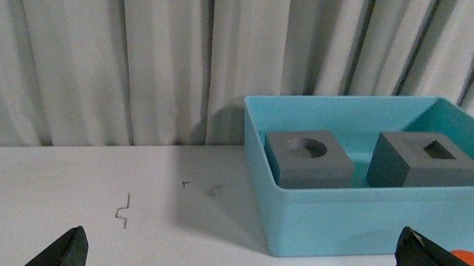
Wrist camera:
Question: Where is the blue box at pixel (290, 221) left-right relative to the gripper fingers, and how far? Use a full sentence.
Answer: Centering the tool tip on the blue box at pixel (290, 221) calls for a sideways translation of 8.7 centimeters to the right.

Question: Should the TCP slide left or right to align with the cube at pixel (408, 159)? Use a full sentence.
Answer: In this image, the cube at pixel (408, 159) sits on the gripper's right.

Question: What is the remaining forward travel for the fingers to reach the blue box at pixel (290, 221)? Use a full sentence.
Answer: For the fingertips to be even with the blue box at pixel (290, 221), the arm must advance 23.4 centimeters.

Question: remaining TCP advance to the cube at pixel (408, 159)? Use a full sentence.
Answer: In the pointing direction, the distance still to close between the jaws and the cube at pixel (408, 159) is 31.5 centimeters.

